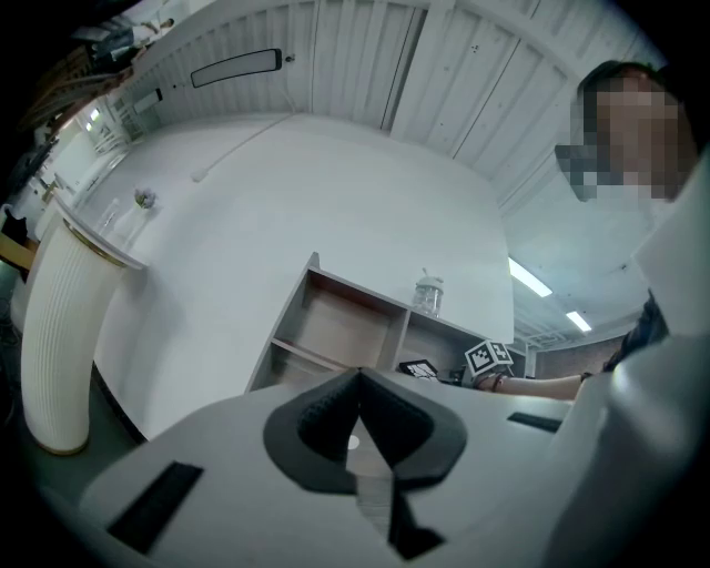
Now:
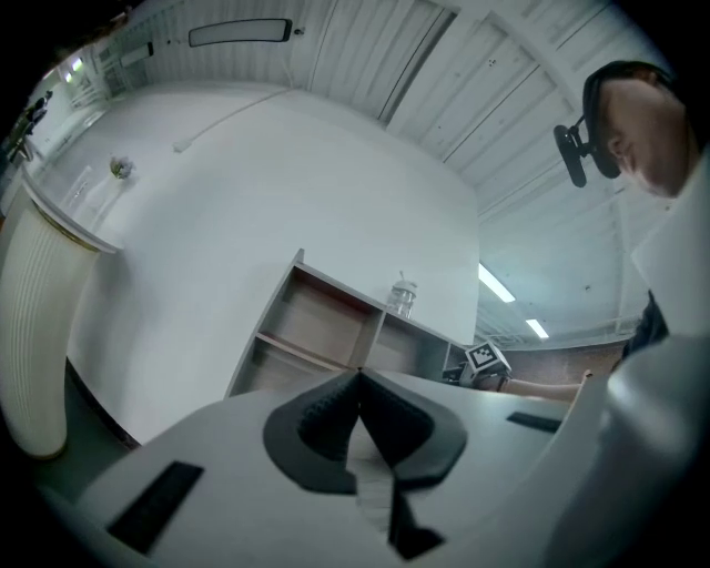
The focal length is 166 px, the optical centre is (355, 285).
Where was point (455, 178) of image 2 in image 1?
[467, 171]
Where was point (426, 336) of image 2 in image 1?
[459, 336]
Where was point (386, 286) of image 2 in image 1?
[410, 287]
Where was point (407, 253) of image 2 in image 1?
[429, 250]
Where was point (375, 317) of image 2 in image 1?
[400, 319]
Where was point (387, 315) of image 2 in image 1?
[413, 314]
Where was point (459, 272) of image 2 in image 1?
[487, 266]
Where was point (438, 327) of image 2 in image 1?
[472, 327]
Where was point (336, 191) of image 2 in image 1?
[348, 198]
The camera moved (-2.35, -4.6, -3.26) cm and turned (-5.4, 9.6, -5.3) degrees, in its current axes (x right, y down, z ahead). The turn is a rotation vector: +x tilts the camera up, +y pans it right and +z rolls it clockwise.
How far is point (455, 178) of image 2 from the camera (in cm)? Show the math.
Match in image 1: (467, 171)
Lens distortion: too large to triangulate
Estimated depth ≈ 124.0 cm
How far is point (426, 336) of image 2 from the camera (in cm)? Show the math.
Match in image 1: (459, 336)
Lens distortion: too large to triangulate
Estimated depth ≈ 60.7 cm
